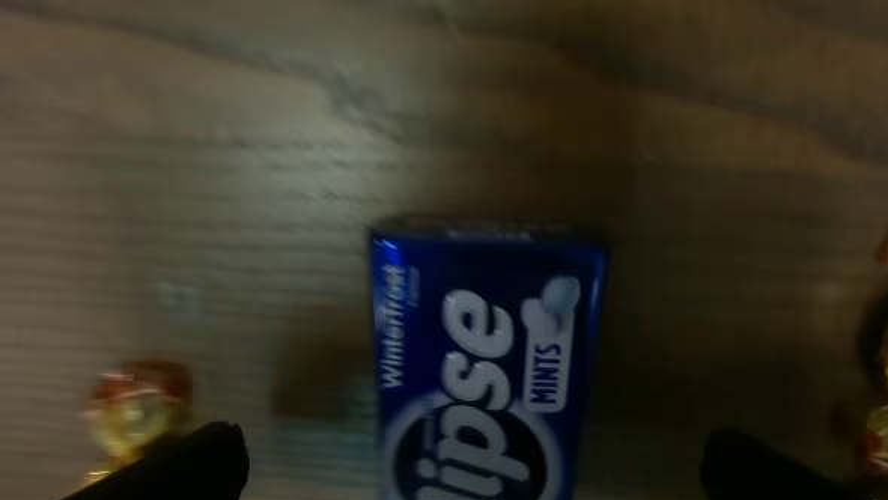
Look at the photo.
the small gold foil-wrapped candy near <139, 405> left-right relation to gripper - Left
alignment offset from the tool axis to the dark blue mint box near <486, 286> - 1 mm to the right; 37 mm up
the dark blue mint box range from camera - 75 mm
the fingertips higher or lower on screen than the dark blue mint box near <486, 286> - Lower
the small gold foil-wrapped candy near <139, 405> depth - 102 mm
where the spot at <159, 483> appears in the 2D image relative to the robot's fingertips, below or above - Below
